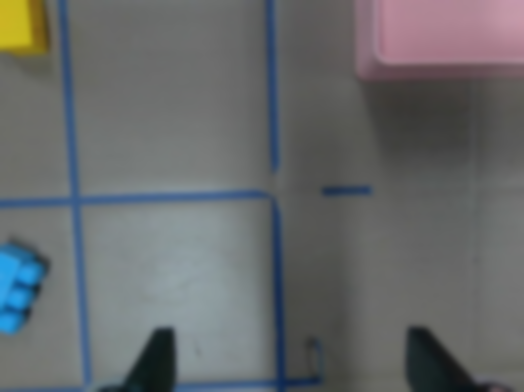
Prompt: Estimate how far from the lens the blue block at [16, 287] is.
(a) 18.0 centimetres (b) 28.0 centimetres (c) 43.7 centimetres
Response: c

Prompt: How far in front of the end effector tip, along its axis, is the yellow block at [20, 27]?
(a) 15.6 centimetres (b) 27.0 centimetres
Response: b

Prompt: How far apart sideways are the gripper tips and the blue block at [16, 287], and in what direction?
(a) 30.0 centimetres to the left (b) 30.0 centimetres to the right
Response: a

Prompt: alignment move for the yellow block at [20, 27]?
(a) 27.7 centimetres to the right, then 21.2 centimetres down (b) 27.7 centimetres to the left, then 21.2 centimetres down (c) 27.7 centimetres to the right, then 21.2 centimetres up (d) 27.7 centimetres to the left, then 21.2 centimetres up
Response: d

